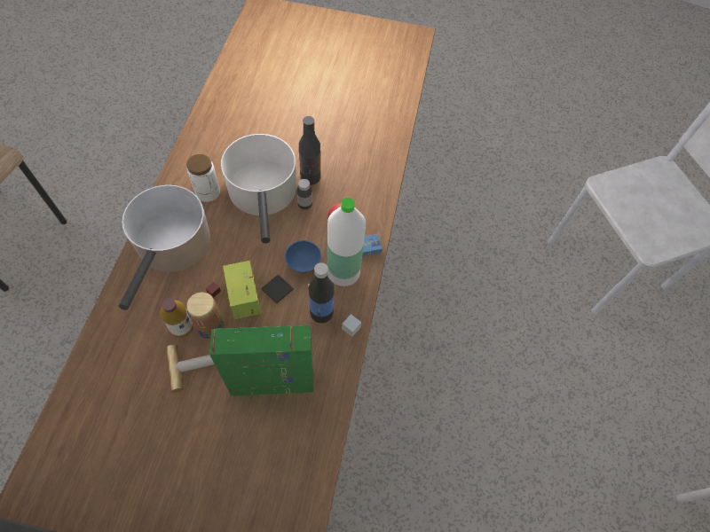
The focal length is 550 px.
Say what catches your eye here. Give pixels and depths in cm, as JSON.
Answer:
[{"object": "pot", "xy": [164, 229], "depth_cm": 150.5}, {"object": "cube", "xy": [351, 325], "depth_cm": 136.0}, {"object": "bottle", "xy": [310, 152], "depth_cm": 148.6}, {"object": "bowl", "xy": [303, 255], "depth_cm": 148.5}]

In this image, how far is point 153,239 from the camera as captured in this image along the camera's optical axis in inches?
58.53

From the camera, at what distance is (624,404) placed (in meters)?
2.243

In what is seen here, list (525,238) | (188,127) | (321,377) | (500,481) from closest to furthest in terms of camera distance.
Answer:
1. (321,377)
2. (188,127)
3. (500,481)
4. (525,238)

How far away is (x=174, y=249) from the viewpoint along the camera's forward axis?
1357mm

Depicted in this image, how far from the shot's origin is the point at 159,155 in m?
2.751

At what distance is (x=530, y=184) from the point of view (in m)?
2.774

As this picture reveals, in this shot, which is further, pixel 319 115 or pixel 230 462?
pixel 319 115

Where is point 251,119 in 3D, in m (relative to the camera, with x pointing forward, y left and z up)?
(1.720, 0.322, 0.457)

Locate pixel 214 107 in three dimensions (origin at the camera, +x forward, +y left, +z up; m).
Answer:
(1.736, 0.442, 0.498)

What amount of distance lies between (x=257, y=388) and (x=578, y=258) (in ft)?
6.073

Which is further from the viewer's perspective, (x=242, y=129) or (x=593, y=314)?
(x=593, y=314)

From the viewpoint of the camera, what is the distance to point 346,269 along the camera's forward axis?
4.507 ft

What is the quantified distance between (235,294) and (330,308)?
0.232 meters

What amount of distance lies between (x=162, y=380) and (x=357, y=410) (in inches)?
40.68

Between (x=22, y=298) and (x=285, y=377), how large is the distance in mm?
1705

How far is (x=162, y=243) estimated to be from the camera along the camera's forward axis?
148.3cm

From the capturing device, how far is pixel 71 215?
2554 millimetres
